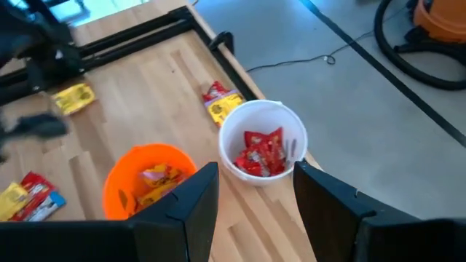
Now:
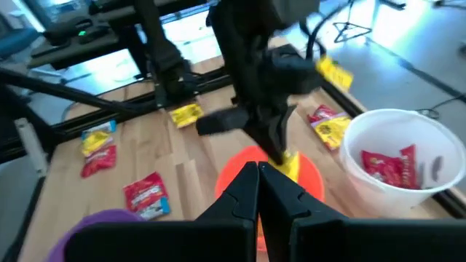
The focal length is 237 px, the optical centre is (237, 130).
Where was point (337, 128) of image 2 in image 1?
[227, 107]
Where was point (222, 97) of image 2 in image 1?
[115, 73]
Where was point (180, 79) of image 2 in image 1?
[59, 55]
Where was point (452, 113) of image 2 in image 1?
[344, 60]
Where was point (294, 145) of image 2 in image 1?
[187, 126]
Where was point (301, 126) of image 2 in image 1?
[196, 105]
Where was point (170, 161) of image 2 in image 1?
[60, 154]
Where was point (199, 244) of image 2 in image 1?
on the gripper
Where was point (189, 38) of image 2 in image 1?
out of view
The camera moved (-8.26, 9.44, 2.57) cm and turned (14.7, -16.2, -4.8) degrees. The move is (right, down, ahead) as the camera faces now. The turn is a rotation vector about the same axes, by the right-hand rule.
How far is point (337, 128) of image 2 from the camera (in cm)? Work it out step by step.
Same point in image 1: (227, 107)
Lens distortion: small
With the camera's turn undone = (227, 107) rotated by (-14.7, 16.2, 4.8) degrees = (295, 171)
Parallax in y = 171 - 128 = 43 px
Pixels from centre = 171 - 130 = 41 px
Depth = (focal length * move down - pixels from centre * move ahead) / parallax = (237 * 9.44 - 41 * 2.57) / 43 = (2237.28 - 105.37) / 43 = 2131.91 / 43 = 49.6 cm
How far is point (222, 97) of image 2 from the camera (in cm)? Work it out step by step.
Same point in image 1: (115, 73)
Lens distortion: small
With the camera's turn undone = (115, 73) rotated by (-14.7, 16.2, 4.8) degrees = (195, 131)
Parallax in y = 131 - 97 = 34 px
Pixels from centre = 131 - 130 = 1 px
Depth = (focal length * move down - pixels from centre * move ahead) / parallax = (237 * 9.44 - 1 * 2.57) / 34 = (2237.28 - 2.57) / 34 = 2234.71 / 34 = 65.7 cm
